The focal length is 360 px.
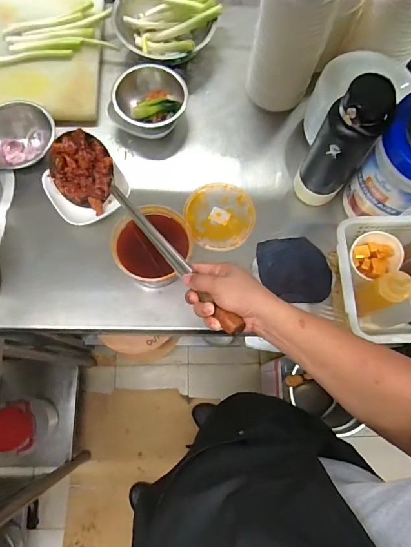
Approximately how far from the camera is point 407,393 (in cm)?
38.6

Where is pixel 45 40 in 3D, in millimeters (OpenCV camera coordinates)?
(-333, -483, 786)

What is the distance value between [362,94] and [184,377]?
1106mm

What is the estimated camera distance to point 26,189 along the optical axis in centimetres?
74.0

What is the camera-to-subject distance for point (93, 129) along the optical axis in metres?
0.781

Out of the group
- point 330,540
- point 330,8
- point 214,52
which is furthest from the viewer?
point 214,52

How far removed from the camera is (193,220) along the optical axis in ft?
2.402

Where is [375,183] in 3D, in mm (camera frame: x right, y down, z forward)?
(283, -148, 620)

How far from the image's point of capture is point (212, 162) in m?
0.789

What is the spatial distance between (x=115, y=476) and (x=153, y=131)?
115.5 centimetres

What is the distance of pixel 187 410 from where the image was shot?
133.3 cm

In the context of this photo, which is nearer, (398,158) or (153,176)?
(398,158)

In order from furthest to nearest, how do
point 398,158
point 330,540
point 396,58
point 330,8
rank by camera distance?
point 396,58 > point 330,8 > point 398,158 > point 330,540

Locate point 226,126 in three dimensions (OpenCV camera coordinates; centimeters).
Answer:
(4.3, -30.7, 78.6)

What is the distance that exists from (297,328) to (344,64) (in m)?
0.525

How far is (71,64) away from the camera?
0.795 metres

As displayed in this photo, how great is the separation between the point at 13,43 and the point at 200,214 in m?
0.528

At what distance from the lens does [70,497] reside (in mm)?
1226

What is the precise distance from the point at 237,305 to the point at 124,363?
1.028m

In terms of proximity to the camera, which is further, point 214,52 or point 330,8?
point 214,52

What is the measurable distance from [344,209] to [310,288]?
191 mm

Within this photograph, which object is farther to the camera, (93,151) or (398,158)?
(93,151)

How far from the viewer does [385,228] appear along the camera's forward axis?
70.3 centimetres
